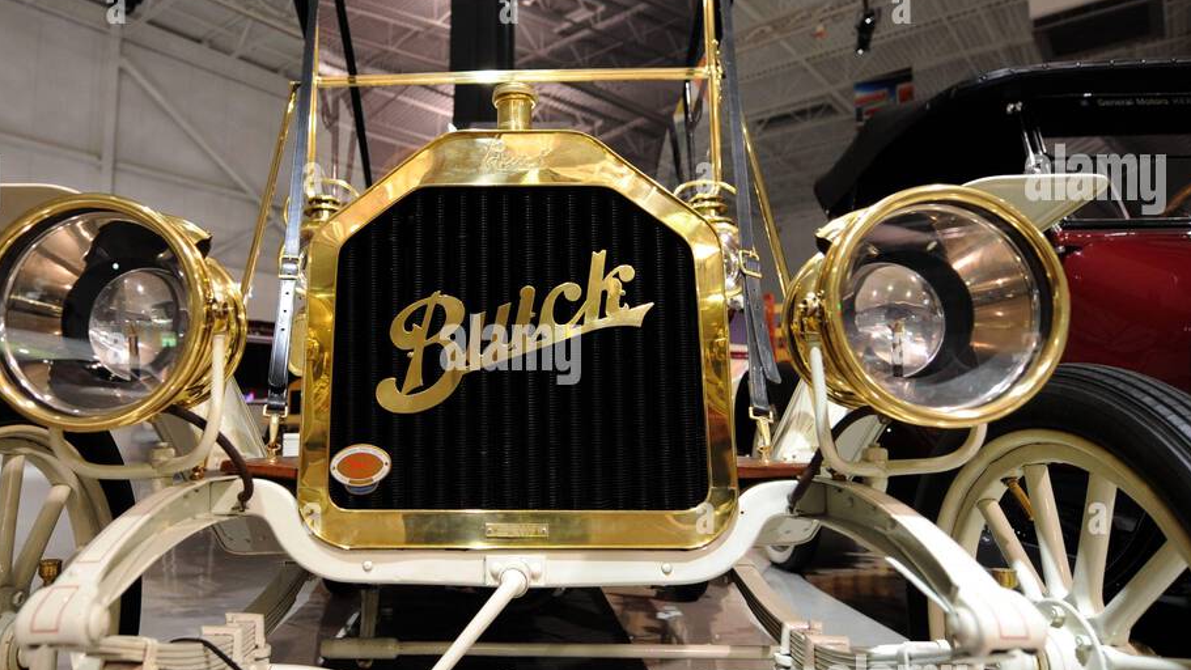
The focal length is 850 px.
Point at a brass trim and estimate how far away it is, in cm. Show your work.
Pixel: (512, 528)
Edges: (516, 545), (520, 132)
Size in the image = sqrt((520 - 516)**2 + (545 - 132)**2) = 413 px
True size ~ 60.4 cm
Depth = focal length * true size / size in the image = 850 * 60.4 / 413 = 124.3 cm
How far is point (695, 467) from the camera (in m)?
1.24
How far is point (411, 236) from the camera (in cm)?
127.4
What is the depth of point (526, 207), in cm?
126.6
